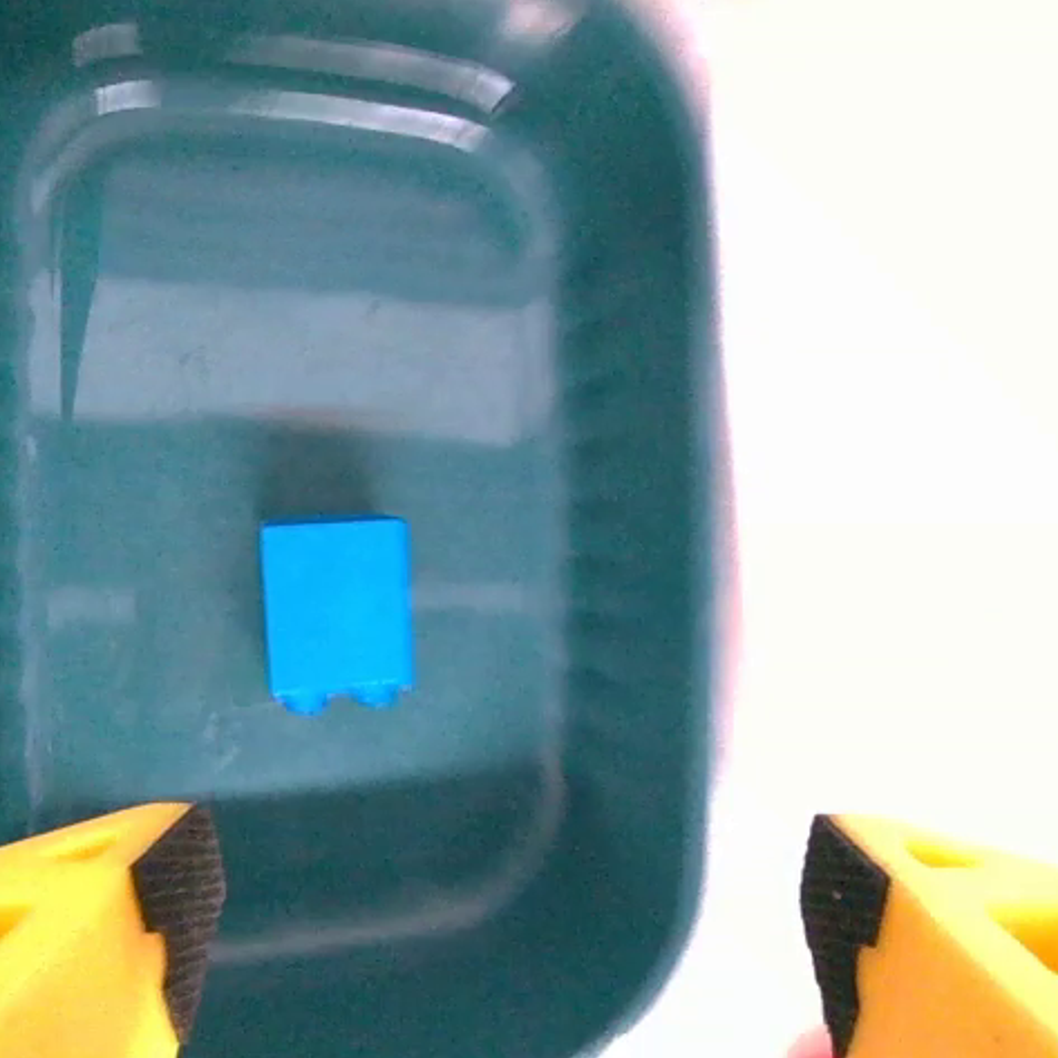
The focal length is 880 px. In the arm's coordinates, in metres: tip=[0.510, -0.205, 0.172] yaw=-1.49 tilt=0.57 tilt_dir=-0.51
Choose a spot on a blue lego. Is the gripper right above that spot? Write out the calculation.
Blue lego: pixel (332, 573)
Going straight down, the gripper lands at: (342, 688)
Error right in the picture ≈ -0.003 m
Error up in the picture ≈ 0.026 m
Picture right, in the arm's axes = (cos(yaw), sin(yaw)) = (cos(-1.49), sin(-1.49)) = (0.081, -0.997)
Picture up, in the arm's axes = (-sin(yaw), cos(yaw)) = (0.997, 0.081)
Move = error right × picture right + error up × picture up = -0.003 × (0.081, -0.997) + 0.026 × (0.997, 0.081) = (0.026, 0.005) m
Goal = tip + move = (0.510, -0.205) + (0.026, 0.005) = (0.536, -0.200) m
Distance to move = √(0.026² + 0.005²) = 0.026 m
Lined up (within 0.02 m)? 0.026 ≥ 0.02, so no
